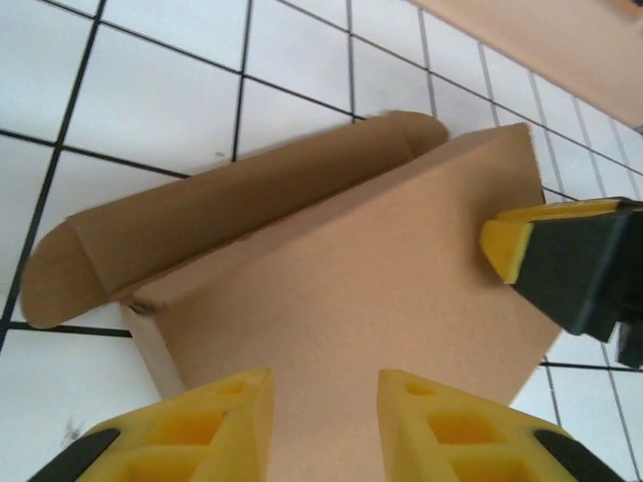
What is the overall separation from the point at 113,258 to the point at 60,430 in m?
0.083

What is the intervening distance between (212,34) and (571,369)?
42.8 cm

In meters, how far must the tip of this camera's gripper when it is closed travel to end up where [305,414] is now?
0.074

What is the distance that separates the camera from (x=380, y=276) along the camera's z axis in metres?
0.185

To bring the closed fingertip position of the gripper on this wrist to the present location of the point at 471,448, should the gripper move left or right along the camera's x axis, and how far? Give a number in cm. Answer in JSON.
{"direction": "right", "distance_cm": 2.2}

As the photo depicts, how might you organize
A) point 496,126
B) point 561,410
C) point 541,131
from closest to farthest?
point 561,410 < point 496,126 < point 541,131

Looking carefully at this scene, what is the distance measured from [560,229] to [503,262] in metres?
0.032

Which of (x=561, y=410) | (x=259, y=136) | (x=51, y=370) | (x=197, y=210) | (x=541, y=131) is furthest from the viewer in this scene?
(x=541, y=131)

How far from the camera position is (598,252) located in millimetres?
175

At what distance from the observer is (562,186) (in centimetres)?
48.2

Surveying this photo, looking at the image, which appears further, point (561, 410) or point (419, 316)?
point (561, 410)

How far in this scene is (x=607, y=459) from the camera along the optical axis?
13.77 inches

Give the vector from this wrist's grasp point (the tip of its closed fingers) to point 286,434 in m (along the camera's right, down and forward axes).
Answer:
(-0.014, 0.040, 0.060)

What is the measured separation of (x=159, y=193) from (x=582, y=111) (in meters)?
0.625

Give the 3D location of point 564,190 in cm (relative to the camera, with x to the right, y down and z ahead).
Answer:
(29.8, -6.5, 48.0)

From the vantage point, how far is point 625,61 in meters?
0.586

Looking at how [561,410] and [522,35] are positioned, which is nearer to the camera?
[561,410]

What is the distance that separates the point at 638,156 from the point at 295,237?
2.361 ft

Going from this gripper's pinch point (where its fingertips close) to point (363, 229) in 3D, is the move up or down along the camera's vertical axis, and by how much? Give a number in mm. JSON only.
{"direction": "up", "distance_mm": 41}

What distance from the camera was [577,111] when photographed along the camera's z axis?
58.0cm

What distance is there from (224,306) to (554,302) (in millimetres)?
155

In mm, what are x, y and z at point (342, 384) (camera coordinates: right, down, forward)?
(10, 60, 169)

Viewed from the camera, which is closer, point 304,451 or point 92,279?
point 304,451

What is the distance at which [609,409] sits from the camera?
0.376 m

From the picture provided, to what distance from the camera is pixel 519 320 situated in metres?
0.242

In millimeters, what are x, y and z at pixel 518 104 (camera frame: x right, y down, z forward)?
(253, -175, 500)

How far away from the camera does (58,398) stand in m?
0.183
